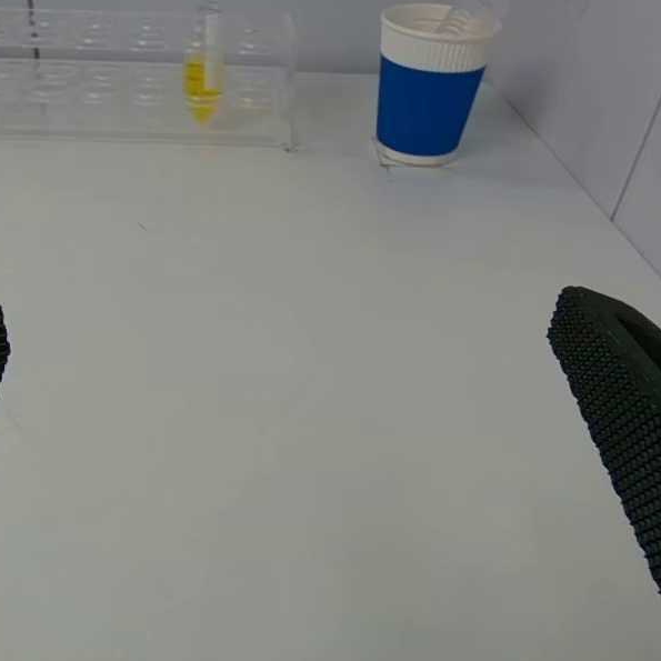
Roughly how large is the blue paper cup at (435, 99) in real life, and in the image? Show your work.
Actual size ≈ 11.1 cm
Opposite edges: (432, 164), (441, 4)
Apparent size = √((441 - 432)² + (164 - 4)²) = 160 px
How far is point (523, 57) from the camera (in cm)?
58.5
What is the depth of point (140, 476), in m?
0.279
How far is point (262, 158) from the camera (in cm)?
50.9
